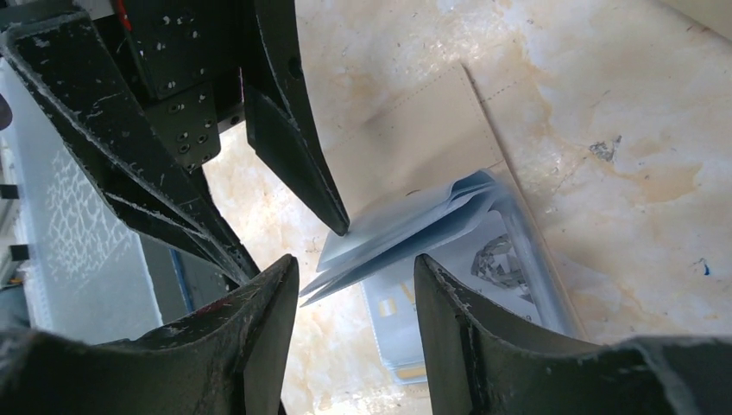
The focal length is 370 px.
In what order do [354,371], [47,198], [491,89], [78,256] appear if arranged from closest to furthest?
[491,89] → [354,371] → [78,256] → [47,198]

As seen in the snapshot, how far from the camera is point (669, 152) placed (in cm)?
14.5

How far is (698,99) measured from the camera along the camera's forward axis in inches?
5.48

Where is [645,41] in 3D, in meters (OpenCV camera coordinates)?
(0.112, -0.068, 0.148)

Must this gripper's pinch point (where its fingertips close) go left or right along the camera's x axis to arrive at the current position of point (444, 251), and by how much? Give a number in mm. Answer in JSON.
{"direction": "right", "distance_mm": 42}

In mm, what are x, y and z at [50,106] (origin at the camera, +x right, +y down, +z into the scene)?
(-95, -31, 111)

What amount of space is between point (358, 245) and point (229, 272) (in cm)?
5.9

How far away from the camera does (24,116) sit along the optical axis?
63.9 cm

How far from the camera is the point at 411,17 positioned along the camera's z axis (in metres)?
0.209

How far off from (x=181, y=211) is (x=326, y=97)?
0.140 m

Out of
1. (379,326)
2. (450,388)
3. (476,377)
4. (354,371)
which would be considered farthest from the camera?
(354,371)

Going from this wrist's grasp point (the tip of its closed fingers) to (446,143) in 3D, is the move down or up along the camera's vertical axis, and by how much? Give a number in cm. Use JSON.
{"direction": "up", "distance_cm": 5.6}

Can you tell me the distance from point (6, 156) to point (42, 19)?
870 mm

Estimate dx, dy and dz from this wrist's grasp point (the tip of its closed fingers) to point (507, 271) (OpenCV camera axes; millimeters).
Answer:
(66, 6, 13)

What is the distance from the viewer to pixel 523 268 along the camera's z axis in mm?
158

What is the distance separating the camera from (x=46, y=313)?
1.988 feet

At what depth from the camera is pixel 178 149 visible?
6.92 inches

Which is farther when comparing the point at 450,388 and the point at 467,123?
the point at 467,123

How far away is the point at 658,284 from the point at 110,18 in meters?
0.226

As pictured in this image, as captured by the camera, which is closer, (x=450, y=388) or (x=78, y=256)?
(x=450, y=388)

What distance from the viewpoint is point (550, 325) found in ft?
0.500

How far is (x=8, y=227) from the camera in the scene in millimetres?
708

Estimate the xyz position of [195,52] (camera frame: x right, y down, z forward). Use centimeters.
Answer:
(-6.8, -6.3, 14.8)

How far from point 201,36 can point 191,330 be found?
121 millimetres

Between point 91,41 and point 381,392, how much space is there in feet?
0.727

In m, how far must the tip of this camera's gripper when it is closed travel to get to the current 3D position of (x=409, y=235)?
0.024

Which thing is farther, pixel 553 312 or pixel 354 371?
pixel 354 371
